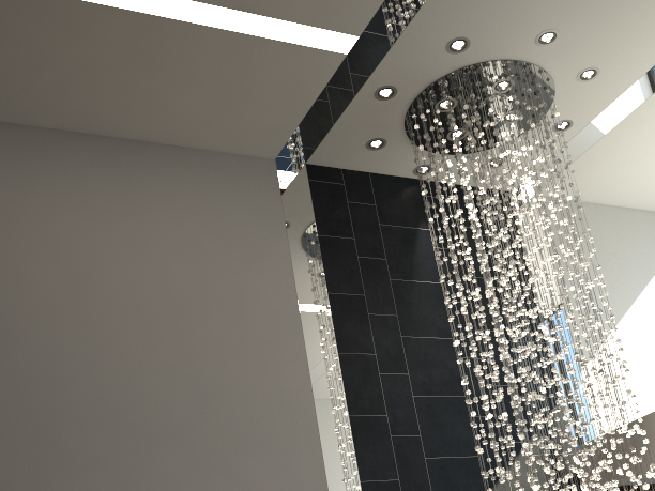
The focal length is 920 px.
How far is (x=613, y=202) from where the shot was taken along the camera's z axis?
1016cm

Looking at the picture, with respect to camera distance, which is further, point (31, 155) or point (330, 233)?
point (330, 233)

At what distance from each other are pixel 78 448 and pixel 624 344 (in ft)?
18.4

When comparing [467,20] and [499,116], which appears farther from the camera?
[499,116]

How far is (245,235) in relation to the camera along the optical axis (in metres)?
7.86

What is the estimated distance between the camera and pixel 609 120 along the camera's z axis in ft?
28.6

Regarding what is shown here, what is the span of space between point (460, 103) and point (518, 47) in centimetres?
72

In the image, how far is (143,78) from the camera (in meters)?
7.20

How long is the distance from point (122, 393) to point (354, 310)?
2.23 meters

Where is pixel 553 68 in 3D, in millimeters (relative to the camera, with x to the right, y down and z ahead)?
(1856, -1415, 7889)

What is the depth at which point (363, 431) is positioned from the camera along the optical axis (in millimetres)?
7430

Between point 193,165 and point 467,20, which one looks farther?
point 193,165

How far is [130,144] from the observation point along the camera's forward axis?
7797mm

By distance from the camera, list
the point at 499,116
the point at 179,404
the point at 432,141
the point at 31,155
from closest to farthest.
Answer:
the point at 179,404 → the point at 31,155 → the point at 499,116 → the point at 432,141

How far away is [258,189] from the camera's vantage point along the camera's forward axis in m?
8.16

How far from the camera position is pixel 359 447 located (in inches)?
289

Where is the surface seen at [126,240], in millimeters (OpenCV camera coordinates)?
(-1566, -26, 7343)

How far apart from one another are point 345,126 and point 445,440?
281 cm

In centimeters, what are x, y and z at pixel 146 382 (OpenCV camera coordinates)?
(-135, 102, 682)

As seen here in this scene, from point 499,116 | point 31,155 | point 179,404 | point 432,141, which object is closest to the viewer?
point 179,404

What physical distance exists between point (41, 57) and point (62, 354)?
6.85ft

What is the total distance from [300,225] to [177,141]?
124 centimetres

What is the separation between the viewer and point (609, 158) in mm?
9318
